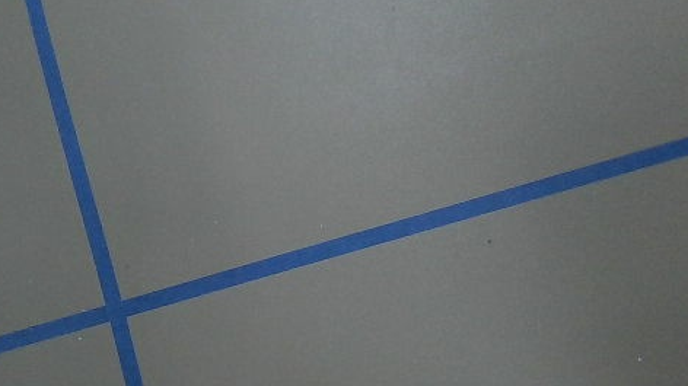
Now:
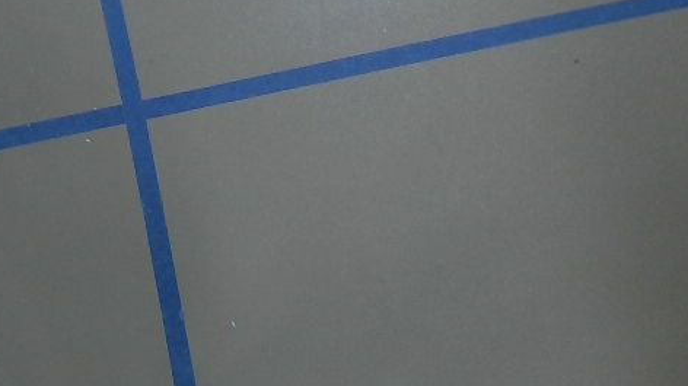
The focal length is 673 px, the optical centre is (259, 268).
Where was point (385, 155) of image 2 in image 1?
[329, 335]
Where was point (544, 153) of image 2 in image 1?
[466, 325]
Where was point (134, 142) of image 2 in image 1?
[118, 337]
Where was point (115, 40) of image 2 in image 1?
[97, 249]
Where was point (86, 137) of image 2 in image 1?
[78, 335]
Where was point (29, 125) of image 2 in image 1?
[31, 328]
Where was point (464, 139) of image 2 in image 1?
[396, 316]
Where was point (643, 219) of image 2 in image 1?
[557, 378]
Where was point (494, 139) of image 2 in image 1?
[422, 315]
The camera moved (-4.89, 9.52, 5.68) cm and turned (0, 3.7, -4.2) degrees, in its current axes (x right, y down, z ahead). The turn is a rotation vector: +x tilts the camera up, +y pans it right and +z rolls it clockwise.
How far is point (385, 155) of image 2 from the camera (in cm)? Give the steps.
Match in image 1: (329, 335)
Lens distortion: small
With the camera's turn undone = (329, 335) rotated by (0, -3.7, 4.2) degrees = (280, 338)
Disparity in y = 338 − 155 = 183 px
Pixels from centre = 338 − 268 = 70 px
Depth = (focal length × move down − pixels from centre × move ahead) ÷ disparity = (673 × 9.52 − 70 × 5.68) ÷ 183 = (6406.96 − 397.6) ÷ 183 = 6009.36 ÷ 183 = 32.8 cm
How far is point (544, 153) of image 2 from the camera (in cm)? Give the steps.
Match in image 1: (466, 325)
Lens distortion: small
With the camera's turn undone = (466, 325) rotated by (0, -3.7, 4.2) degrees = (415, 337)
Disparity in y = 337 − 153 = 184 px
Pixels from centre = 337 − 268 = 69 px
Depth = (focal length × move down − pixels from centre × move ahead) ÷ disparity = (673 × 9.52 − 69 × 5.68) ÷ 184 = (6406.96 − 391.92) ÷ 184 = 6015.04 ÷ 184 = 32.7 cm
